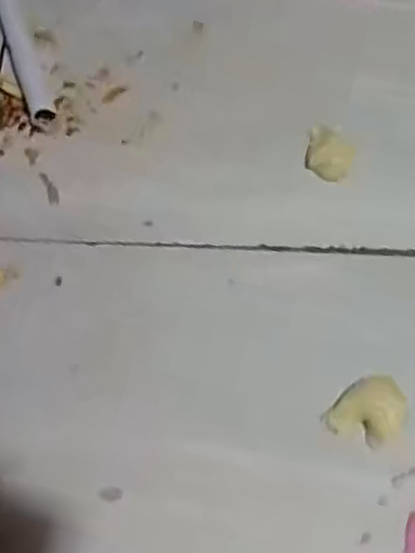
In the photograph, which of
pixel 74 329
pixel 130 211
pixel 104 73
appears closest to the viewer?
pixel 74 329

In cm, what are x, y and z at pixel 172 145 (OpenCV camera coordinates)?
(-3.5, -12.2, 67.0)

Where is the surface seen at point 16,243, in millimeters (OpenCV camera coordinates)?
(-171, -29, 609)

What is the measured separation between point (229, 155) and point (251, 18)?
16.4cm

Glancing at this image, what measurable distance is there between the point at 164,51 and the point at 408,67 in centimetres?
23.9

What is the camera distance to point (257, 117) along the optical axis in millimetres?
684

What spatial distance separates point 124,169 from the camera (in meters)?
0.655

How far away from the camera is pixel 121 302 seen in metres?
0.582

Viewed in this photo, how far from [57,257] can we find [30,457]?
177mm

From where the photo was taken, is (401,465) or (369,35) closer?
(401,465)

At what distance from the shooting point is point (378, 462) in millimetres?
518

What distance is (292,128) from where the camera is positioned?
678mm

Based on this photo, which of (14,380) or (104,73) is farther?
(104,73)

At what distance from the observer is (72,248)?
0.606 metres

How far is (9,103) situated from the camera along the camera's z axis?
686mm

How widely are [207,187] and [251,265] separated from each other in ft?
0.335

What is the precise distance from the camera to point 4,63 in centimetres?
70.7

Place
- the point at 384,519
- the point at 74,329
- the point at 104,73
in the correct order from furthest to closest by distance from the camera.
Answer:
the point at 104,73 → the point at 74,329 → the point at 384,519

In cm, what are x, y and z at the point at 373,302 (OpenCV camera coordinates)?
(13.8, 2.3, 58.1)

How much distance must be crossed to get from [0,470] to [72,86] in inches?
15.12

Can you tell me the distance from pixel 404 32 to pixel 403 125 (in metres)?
0.107

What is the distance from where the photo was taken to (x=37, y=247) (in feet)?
1.995
